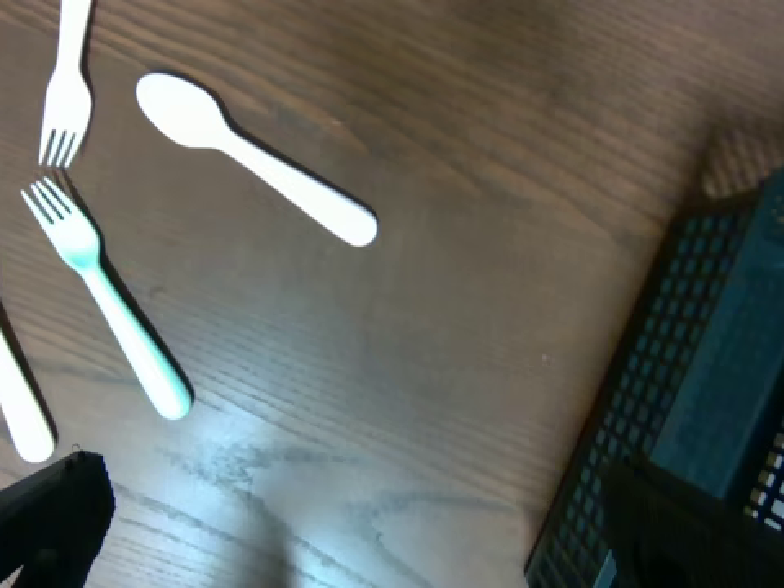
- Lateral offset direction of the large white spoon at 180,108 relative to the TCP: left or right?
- From what I can see, left.
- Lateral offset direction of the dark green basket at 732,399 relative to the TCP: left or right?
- From what I can see, right.
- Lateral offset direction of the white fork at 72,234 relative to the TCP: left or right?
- From what I can see, left.
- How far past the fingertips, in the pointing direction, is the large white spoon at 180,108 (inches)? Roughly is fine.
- 10 inches ahead.
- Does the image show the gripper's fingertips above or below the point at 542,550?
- In the image, the gripper's fingertips are above the point at 542,550.
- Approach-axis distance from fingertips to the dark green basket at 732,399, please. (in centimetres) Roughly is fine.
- About 20 centimetres, forward only.
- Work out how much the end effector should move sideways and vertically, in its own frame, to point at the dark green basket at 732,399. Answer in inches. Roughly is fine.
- The gripper should go 9 inches right and 5 inches down.
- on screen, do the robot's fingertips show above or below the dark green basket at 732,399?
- The robot's fingertips appear below the dark green basket at 732,399 in the image.
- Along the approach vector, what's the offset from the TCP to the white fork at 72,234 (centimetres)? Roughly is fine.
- The white fork at 72,234: 23 centimetres.
